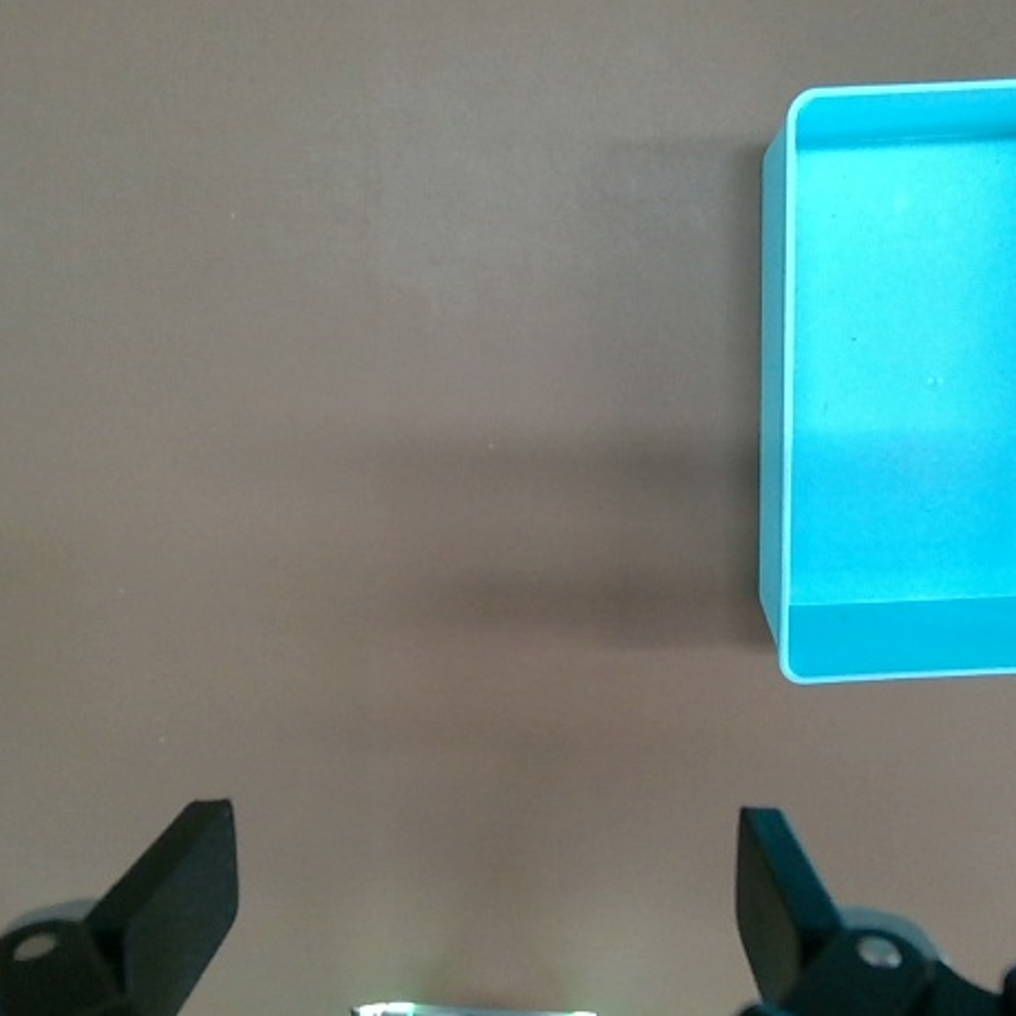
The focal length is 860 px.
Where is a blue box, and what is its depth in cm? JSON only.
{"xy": [1003, 261], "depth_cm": 53.3}
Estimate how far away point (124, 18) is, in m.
0.51
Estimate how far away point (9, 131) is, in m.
0.53
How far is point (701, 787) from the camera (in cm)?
62.8
